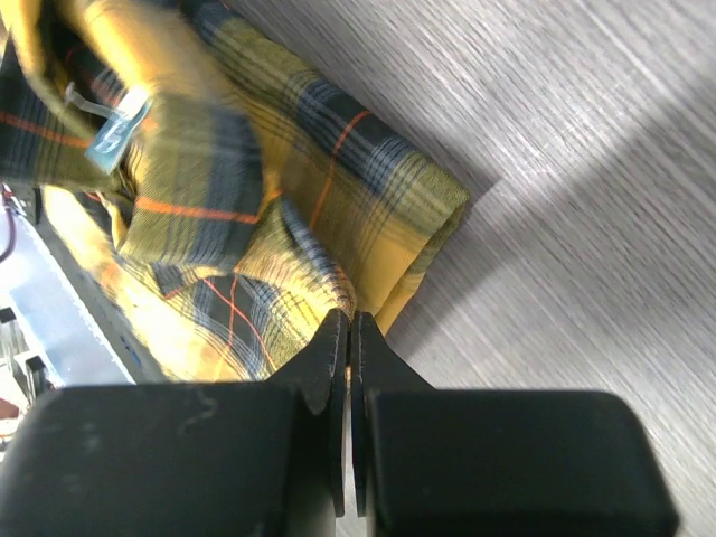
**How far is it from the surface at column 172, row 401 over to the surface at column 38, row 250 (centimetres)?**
67.3

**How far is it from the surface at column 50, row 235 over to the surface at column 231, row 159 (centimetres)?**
48.2

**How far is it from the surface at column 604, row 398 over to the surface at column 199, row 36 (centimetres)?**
20.7

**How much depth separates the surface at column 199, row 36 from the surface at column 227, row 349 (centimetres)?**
5.4

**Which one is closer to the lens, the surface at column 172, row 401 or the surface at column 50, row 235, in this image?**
surface at column 172, row 401

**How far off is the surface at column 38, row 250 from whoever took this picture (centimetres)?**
56.9

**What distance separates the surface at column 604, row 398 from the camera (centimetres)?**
3.5

